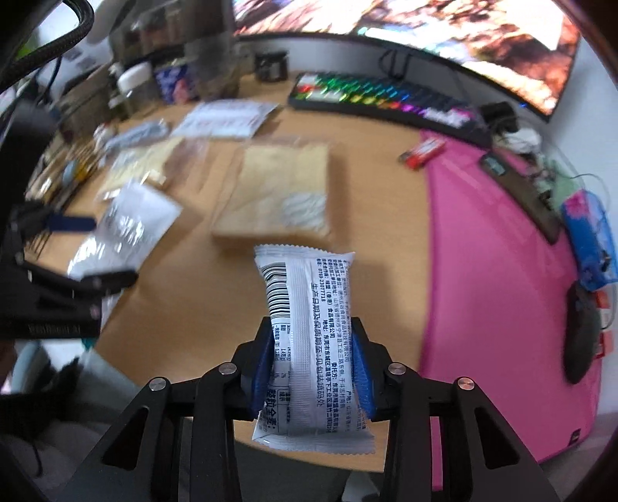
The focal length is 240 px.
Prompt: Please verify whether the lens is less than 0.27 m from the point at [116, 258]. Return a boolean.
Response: True

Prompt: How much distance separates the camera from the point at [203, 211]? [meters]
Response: 0.190

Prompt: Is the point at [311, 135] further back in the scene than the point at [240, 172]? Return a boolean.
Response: True

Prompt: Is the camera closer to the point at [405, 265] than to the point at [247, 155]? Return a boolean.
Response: True

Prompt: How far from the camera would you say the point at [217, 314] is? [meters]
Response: 0.148

